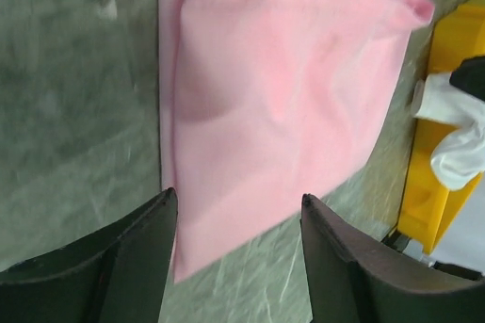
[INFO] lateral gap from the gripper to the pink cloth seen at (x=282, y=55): 22 mm right
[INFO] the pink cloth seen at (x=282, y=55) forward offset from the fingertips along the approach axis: 97 mm
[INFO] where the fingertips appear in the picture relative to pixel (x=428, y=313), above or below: above
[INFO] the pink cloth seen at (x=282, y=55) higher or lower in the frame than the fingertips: higher
